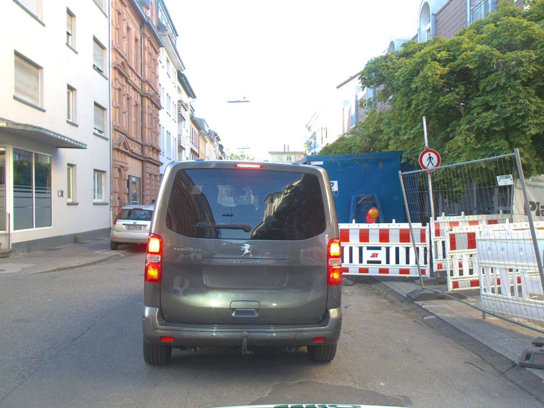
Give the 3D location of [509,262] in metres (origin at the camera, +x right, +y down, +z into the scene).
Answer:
(2.89, 0.68, 6.61)

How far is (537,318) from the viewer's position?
6.10 metres

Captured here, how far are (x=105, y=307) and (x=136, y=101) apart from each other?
2587 centimetres

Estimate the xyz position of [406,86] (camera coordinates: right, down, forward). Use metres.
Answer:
(2.77, -2.30, 11.23)

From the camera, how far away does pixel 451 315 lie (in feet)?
24.1

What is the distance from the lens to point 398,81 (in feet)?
37.5

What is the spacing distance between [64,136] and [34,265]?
23.9 ft

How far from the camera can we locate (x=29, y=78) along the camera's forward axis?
57.3 feet

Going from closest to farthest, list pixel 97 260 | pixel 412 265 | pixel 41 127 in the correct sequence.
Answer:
1. pixel 412 265
2. pixel 97 260
3. pixel 41 127

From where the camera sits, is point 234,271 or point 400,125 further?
point 400,125

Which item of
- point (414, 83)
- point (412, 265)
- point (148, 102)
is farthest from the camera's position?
point (148, 102)

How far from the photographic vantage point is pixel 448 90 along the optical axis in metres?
12.2

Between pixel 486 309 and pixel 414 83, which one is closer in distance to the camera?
pixel 486 309

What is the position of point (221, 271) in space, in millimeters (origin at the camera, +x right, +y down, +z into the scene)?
(-435, 553, 4762)

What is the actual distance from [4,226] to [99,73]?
35.2 ft

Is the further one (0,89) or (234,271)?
(0,89)

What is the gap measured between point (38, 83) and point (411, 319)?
1525cm

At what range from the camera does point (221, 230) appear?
15.7 ft

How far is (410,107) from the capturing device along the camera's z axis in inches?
429

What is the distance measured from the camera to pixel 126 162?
2906cm

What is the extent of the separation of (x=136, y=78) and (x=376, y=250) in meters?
23.7

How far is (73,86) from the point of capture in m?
21.2

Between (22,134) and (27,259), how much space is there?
349 centimetres
